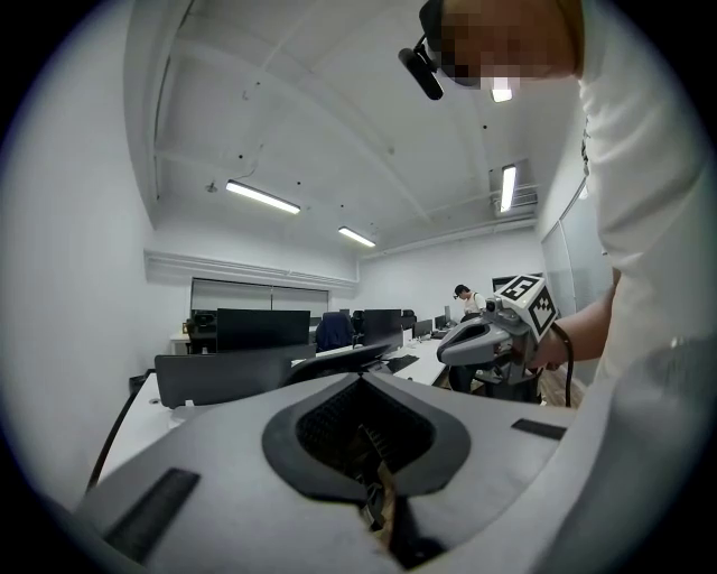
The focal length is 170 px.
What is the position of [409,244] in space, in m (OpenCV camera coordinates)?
(1.480, -1.247, 4.774)

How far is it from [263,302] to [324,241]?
254.6cm

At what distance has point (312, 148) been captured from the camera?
2.31 meters

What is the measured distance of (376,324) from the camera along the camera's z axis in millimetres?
1427

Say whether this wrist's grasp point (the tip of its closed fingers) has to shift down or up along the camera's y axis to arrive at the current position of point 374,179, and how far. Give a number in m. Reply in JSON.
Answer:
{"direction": "up", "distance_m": 2.278}

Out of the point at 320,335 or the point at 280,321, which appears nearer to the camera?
the point at 280,321

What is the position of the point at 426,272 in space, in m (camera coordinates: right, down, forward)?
(1.912, -0.409, 4.613)

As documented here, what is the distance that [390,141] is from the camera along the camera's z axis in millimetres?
2235

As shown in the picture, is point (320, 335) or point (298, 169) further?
point (298, 169)

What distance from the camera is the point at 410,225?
5.01 m

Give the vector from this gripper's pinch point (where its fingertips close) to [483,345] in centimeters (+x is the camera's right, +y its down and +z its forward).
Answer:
(18.0, 3.5, 10.5)

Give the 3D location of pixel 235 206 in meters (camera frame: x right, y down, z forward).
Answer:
(-2.923, -1.915, 3.271)

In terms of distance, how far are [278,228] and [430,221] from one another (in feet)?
13.95

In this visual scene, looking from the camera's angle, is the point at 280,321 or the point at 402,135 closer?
the point at 280,321

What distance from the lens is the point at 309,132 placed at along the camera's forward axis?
2.01 m

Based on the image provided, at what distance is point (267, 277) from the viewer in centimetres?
385.1

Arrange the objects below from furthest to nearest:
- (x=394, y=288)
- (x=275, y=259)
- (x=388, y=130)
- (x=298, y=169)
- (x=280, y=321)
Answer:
(x=394, y=288) → (x=275, y=259) → (x=298, y=169) → (x=388, y=130) → (x=280, y=321)

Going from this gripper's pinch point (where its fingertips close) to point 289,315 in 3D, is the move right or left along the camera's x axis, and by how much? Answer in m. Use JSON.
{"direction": "left", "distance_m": 0.529}

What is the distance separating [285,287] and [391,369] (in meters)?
4.15

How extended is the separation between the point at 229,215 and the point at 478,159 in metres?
5.43

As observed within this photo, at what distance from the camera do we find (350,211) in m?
4.25

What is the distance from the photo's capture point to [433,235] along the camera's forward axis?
4.46 metres

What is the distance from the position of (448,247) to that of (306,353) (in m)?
4.58

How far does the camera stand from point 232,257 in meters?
3.29

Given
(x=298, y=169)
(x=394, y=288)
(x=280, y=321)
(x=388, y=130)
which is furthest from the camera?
(x=394, y=288)

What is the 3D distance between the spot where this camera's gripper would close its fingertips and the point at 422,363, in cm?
159.9

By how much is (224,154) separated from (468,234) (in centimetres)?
560.0
